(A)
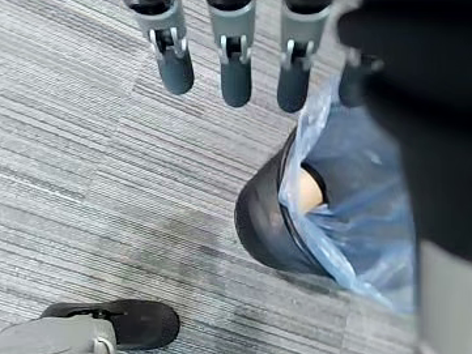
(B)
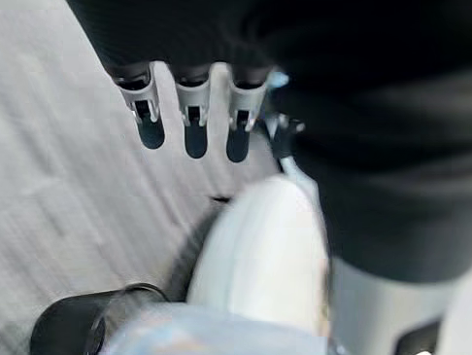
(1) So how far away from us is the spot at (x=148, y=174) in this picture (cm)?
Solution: 90.1 cm
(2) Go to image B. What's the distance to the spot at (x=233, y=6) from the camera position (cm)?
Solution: 6.0 cm
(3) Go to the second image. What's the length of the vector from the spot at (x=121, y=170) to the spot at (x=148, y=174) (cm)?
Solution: 9.3 cm
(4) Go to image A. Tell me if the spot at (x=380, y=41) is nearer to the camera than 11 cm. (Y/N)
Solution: Y
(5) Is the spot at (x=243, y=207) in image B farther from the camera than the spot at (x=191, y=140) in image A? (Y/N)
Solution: Y
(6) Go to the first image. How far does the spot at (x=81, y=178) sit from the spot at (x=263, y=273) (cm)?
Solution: 30.2 cm
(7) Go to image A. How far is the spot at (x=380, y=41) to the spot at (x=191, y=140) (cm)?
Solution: 60.6 cm
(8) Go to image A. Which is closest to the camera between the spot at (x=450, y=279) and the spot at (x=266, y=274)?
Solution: The spot at (x=450, y=279)
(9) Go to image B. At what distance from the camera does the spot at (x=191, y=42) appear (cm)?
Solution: 7.9 cm
